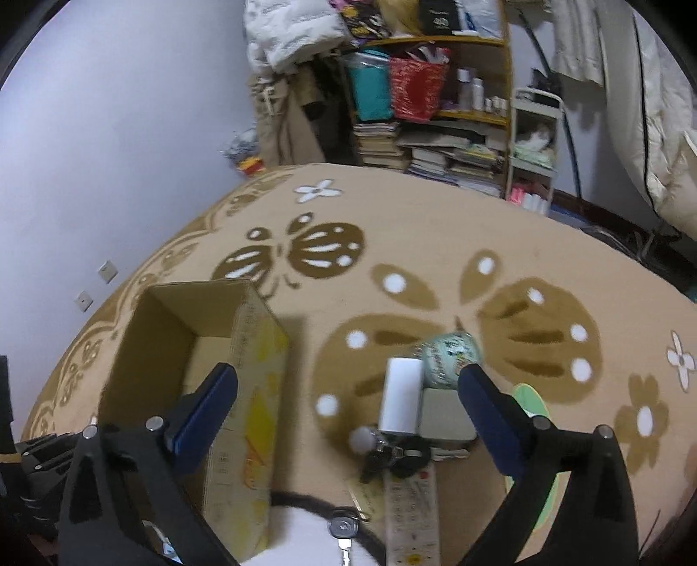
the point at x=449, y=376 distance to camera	21.8 centimeters
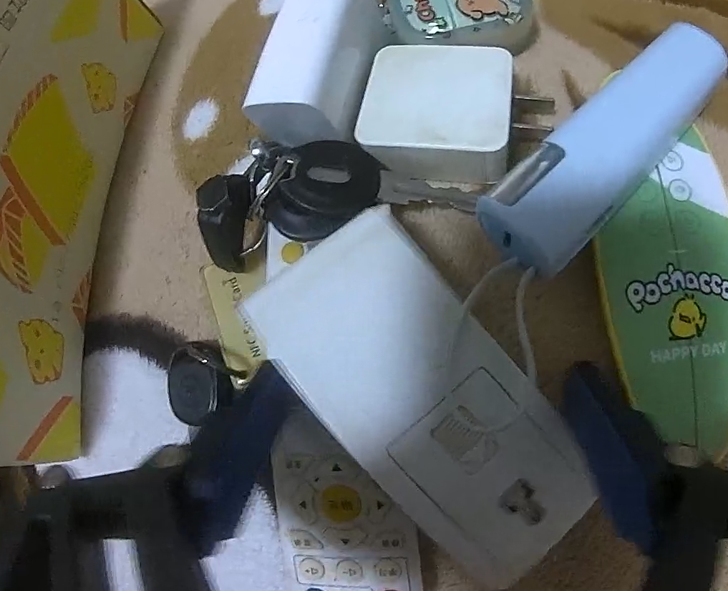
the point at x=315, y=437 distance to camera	12.7 centimeters
